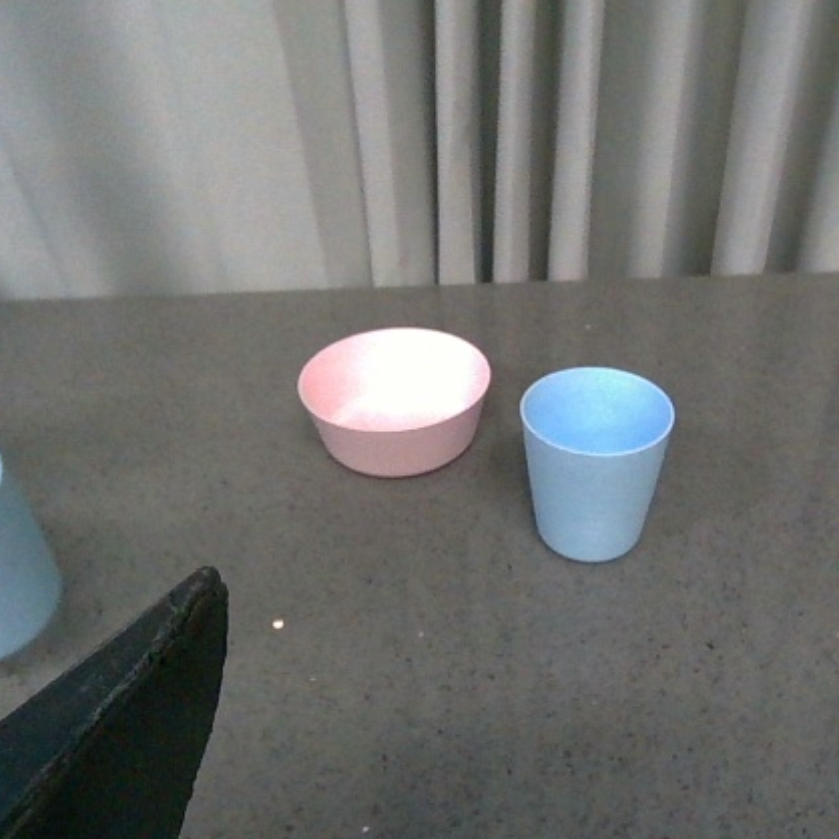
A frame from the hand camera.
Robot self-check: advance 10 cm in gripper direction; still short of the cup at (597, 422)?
yep

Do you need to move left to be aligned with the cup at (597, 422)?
nope

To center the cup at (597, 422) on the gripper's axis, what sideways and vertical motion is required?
5.2 cm right, 16.2 cm down

